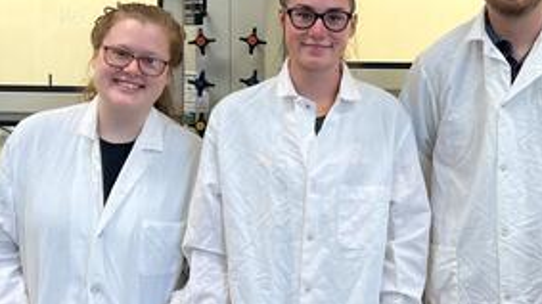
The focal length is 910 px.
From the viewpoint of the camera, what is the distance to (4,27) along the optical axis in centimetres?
279

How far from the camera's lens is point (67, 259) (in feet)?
6.36

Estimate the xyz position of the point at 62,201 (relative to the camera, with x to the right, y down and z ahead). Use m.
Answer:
(-0.44, 0.11, 1.95)

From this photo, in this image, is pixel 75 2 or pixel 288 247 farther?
pixel 75 2

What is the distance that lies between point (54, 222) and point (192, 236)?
0.31m

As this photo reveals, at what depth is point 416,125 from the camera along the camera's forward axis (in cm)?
203

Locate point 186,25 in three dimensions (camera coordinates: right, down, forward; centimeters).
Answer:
(-22, -33, 241)

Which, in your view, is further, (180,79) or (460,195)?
(180,79)

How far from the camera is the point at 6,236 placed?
2061 mm

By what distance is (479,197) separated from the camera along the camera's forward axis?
1.87 metres

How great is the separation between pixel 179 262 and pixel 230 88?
22.9 inches

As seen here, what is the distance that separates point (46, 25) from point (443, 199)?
4.66ft

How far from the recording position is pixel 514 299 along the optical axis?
184cm

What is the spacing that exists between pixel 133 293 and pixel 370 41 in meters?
1.06

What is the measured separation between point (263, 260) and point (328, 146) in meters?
0.26

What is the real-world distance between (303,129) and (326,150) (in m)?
0.07

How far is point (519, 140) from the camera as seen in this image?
1857mm

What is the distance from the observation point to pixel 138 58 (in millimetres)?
1925

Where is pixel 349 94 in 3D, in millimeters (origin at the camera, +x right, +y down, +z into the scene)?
(160, -116, 1841)

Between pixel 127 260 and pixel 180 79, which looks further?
pixel 180 79

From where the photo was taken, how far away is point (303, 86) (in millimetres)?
1858
